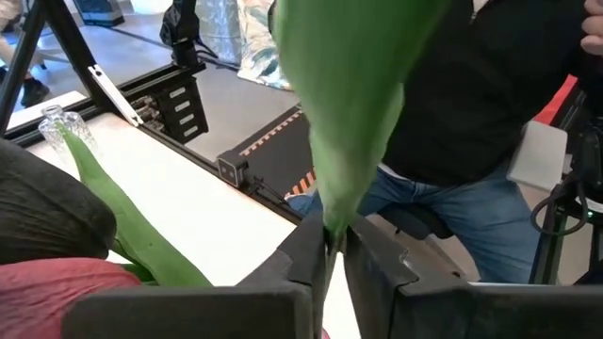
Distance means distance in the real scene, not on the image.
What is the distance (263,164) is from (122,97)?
46.27 inches

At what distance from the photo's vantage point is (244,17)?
261.1cm

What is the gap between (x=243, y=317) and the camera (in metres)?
0.036

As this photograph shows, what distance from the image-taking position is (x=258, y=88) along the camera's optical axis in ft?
8.713

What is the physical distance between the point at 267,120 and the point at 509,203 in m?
1.770

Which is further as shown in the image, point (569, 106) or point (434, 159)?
point (569, 106)

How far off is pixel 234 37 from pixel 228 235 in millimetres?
2725

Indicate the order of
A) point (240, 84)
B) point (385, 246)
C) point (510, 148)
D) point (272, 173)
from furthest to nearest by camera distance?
point (240, 84), point (272, 173), point (510, 148), point (385, 246)

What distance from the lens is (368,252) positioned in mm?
73

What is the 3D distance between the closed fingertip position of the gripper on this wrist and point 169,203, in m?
0.449

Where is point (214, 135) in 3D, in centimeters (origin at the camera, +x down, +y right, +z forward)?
(-26.0, -62.9, 212.7)

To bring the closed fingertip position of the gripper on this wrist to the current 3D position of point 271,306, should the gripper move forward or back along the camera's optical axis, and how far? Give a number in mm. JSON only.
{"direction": "back", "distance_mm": 74}

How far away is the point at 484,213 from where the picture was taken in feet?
2.383

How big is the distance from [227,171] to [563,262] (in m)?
0.484

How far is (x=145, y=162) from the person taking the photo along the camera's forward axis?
1.882 feet

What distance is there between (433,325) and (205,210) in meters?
0.474

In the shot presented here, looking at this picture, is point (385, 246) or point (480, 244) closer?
point (385, 246)

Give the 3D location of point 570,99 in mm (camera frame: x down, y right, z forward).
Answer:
(-450, 1637, 1857)

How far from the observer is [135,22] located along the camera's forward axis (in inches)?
161.69

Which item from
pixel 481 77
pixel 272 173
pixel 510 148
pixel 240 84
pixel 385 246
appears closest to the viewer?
pixel 385 246

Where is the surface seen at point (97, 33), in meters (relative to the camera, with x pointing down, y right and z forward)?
(-1.742, -2.594, 3.778)

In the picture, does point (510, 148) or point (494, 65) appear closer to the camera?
point (494, 65)

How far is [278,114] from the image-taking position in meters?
2.305

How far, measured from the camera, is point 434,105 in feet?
2.132

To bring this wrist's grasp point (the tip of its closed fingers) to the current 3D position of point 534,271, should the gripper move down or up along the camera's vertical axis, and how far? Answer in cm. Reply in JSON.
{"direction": "down", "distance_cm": 10.2}

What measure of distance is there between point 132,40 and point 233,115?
2.243 metres

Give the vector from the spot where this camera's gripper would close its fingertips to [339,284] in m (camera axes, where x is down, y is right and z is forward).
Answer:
(0.123, 0.034, 0.276)
